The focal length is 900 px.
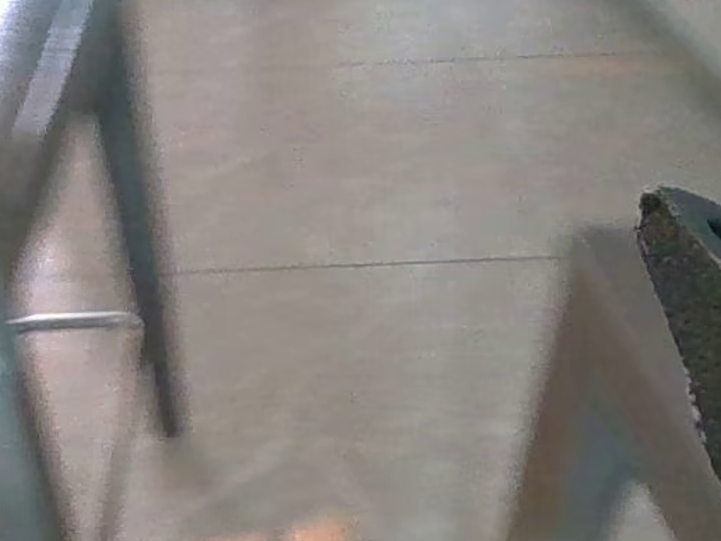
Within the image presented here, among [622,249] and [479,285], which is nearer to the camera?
[622,249]

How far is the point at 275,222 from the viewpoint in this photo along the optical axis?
4.102 ft

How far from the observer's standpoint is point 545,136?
4.677 ft

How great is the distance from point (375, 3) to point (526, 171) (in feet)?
2.029

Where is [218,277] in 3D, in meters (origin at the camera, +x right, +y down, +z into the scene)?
(-0.185, 0.009, 1.154)

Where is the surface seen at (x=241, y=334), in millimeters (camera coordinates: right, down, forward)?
(-145, 78, 1075)

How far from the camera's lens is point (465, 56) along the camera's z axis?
1.614 metres

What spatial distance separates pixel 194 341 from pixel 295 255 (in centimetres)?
20.2

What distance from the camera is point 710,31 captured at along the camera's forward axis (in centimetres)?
148.0

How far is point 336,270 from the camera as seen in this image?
1.172 m

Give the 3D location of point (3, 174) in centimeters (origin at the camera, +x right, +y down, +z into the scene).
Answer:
(-14.8, -4.0, 35.6)

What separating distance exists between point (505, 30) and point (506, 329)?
0.799 metres

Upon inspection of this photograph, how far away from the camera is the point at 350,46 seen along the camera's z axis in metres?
1.645

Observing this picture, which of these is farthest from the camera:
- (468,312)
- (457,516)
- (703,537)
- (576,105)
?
(576,105)

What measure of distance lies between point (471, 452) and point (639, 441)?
65.4 cm

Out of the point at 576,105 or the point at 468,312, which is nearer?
the point at 468,312

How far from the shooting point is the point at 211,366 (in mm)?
1037

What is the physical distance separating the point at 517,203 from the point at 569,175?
4.27 inches

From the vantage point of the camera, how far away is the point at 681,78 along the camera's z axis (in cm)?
155.9

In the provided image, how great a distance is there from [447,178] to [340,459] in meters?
0.536

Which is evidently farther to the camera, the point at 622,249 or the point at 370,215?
the point at 370,215

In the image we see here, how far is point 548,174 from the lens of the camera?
53.00 inches

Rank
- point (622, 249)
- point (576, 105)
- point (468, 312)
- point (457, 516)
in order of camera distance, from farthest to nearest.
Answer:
point (576, 105) → point (468, 312) → point (457, 516) → point (622, 249)
